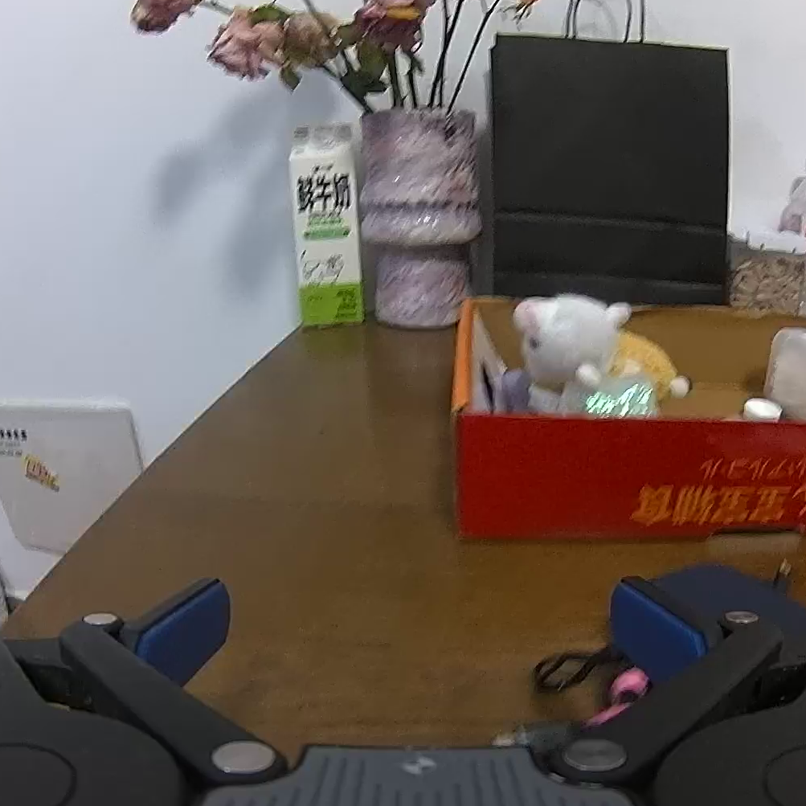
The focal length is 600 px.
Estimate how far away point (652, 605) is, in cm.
11.8
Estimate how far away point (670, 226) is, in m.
0.571
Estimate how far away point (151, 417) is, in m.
0.906
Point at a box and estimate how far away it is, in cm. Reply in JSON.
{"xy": [691, 471], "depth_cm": 26.7}
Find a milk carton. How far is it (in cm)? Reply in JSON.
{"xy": [325, 191], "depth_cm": 62.5}
